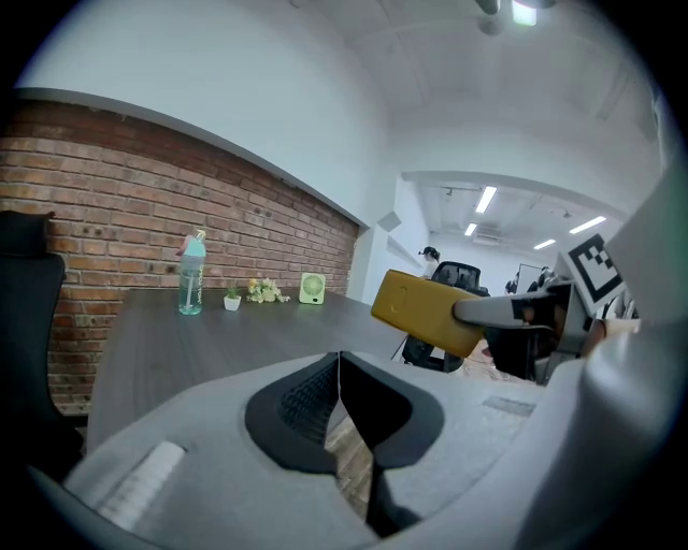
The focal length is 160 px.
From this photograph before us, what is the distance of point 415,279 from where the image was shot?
21.4 centimetres

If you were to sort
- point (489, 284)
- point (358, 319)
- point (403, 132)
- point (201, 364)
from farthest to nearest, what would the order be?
point (489, 284) → point (403, 132) → point (358, 319) → point (201, 364)

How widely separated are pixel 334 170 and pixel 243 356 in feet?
3.967

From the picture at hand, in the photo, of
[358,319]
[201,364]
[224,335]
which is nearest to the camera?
[201,364]

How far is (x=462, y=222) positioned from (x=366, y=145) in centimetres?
507.9

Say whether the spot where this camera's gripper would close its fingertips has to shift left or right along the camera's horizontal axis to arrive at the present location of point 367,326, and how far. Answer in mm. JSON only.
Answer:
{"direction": "right", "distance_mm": 106}

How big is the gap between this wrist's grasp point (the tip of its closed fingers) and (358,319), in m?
0.675

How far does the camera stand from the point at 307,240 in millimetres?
1188

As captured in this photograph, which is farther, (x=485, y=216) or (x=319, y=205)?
(x=485, y=216)

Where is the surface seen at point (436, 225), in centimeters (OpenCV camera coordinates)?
(345.1, -173.5, 524.9)

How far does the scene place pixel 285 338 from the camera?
1.493 feet

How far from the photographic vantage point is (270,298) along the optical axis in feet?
2.428

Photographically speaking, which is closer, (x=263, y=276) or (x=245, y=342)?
(x=245, y=342)

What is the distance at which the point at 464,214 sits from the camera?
4.003 m

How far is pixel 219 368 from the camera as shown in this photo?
258mm

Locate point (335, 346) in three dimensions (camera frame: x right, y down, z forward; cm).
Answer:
(-1.7, 22.6, 47.3)

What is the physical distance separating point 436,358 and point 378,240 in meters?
1.283

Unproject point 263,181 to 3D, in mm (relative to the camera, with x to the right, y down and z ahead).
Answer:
(-440, -525, 802)

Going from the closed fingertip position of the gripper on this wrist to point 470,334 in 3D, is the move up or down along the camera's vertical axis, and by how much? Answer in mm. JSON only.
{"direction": "down", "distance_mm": 19}

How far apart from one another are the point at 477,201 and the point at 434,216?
168.0 cm

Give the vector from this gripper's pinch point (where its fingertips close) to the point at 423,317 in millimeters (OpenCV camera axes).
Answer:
(98, 5, 85)

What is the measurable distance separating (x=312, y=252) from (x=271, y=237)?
0.381m

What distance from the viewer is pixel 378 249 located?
181.0 centimetres

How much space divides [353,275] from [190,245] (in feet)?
4.981

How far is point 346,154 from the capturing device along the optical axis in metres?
1.121

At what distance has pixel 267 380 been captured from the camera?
6.8cm

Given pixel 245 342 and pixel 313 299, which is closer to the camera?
pixel 245 342
